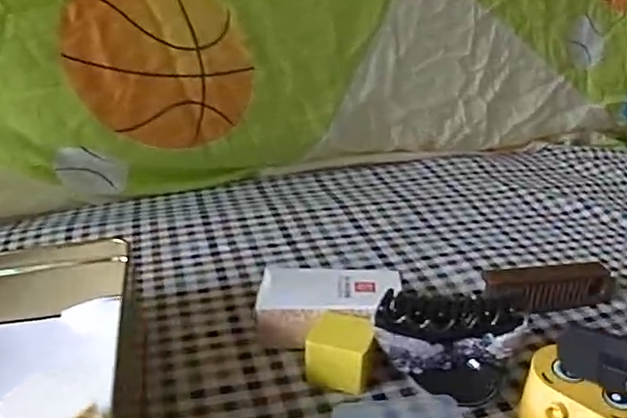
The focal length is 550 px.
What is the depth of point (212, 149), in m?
0.449
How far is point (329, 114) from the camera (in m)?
0.465
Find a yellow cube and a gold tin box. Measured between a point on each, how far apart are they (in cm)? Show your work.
Yellow cube: at (341, 340), depth ≈ 24.7 cm
Gold tin box: at (44, 280), depth ≈ 29.2 cm
Difference across the image ≈ 16.6 cm
Depth difference = 29.2 - 24.7 = 4.5 cm
Distance = √(difference across the image² + depth difference²) = √(16.6² + 4.5²) = 17.2 cm
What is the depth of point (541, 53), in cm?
50.5
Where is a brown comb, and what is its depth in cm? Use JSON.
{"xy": [568, 284], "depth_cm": 29.7}
